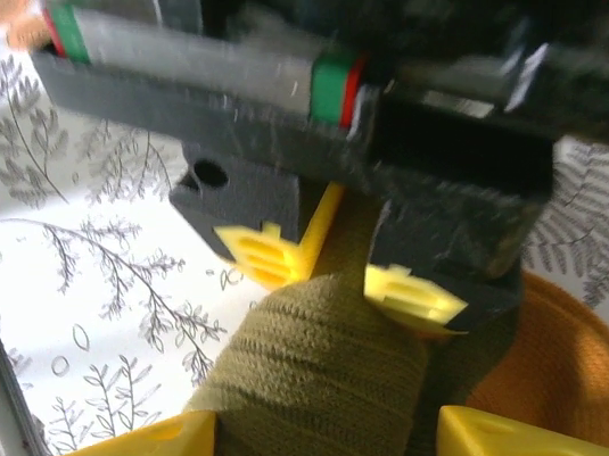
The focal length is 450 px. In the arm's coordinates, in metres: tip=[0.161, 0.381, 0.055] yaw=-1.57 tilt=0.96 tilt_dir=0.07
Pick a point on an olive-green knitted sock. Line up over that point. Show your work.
Olive-green knitted sock: pixel (313, 386)
Where the gripper would land: (328, 432)
Offset right in the picture ≈ -0.003 m
Offset up in the picture ≈ 0.009 m
Picture right, in the arm's axes = (cos(yaw), sin(yaw)) = (cos(-1.57), sin(-1.57)) = (0.001, -1.000)
Picture up, in the arm's axes = (-sin(yaw), cos(yaw)) = (1.000, 0.001)
Move = offset right * picture right + offset up * picture up = -0.003 * (0.001, -1.000) + 0.009 * (1.000, 0.001) = (0.009, 0.003) m
Goal = tip + move = (0.161, 0.381) + (0.009, 0.003) = (0.170, 0.384) m
Length of the move = sqrt(0.009^2 + 0.003^2) = 0.009 m
Already lined up (within 0.02 m)? 0.009 < 0.02, so yes
